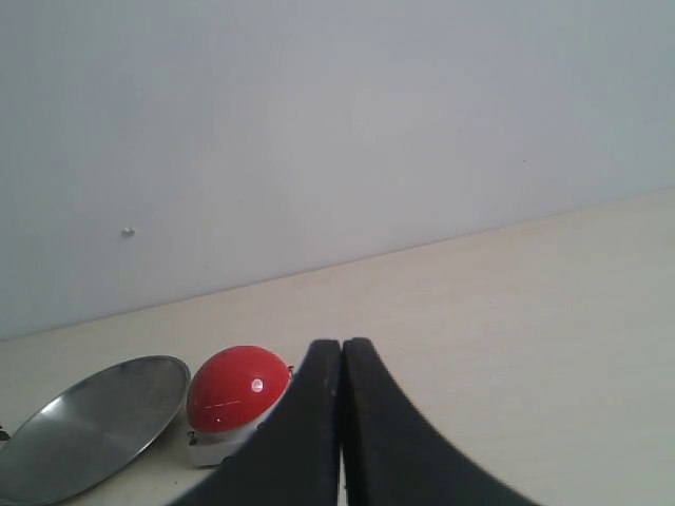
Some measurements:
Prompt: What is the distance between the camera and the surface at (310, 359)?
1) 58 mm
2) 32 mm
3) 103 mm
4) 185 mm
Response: 3

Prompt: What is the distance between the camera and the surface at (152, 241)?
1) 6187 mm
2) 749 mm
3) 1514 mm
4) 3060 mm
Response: 2

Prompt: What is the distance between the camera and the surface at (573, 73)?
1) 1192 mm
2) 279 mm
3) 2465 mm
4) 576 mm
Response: 4

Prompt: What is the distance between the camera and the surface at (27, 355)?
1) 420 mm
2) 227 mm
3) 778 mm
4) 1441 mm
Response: 3

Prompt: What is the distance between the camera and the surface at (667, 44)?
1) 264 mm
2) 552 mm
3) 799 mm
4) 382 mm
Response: 2

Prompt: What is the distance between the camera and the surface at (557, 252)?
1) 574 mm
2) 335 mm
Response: 1

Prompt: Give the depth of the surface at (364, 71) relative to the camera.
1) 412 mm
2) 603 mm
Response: 2

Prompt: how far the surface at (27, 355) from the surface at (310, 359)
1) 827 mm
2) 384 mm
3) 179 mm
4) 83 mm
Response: 1

